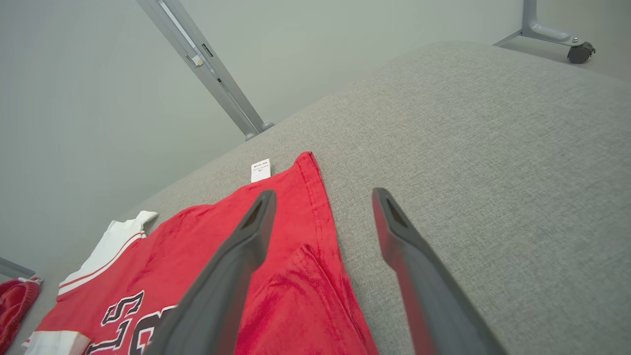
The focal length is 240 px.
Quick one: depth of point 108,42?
About 49.7 cm.
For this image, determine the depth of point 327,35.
About 62.8 cm.
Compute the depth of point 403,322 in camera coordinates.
About 15.3 cm.
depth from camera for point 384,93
About 33.8 cm.
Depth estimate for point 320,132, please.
About 33.1 cm.
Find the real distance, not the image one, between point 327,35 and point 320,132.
About 42.8 cm.
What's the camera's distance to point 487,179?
About 19.3 cm.
